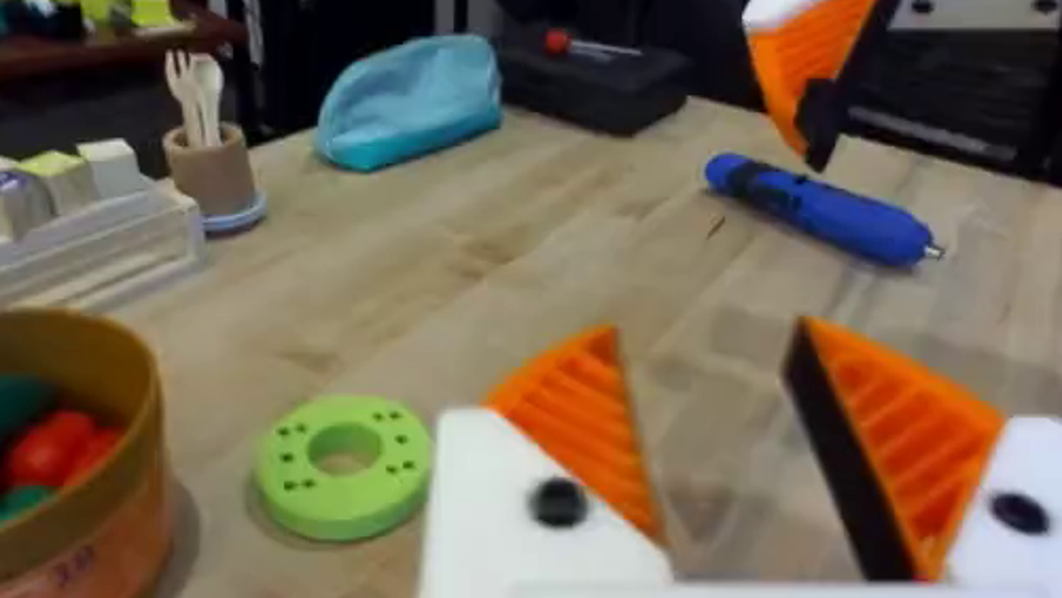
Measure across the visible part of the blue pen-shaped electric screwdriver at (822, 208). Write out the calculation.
Actual size ≈ 4.6 cm
Edges: (813, 237), (830, 185)
Size in the image = √((830 − 813)² + (237 − 185)²) = 55 px
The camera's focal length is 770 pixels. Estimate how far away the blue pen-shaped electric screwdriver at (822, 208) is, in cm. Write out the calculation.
Depth = focal length × actual size / size in the image = 770 × 4.6 / 55 = 64.4 cm
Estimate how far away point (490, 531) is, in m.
0.107
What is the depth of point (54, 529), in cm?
25.2
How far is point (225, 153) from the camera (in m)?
0.579
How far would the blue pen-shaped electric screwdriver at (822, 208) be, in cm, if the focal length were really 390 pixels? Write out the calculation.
Depth = focal length × actual size / size in the image = 390 × 4.6 / 55 = 32.6 cm
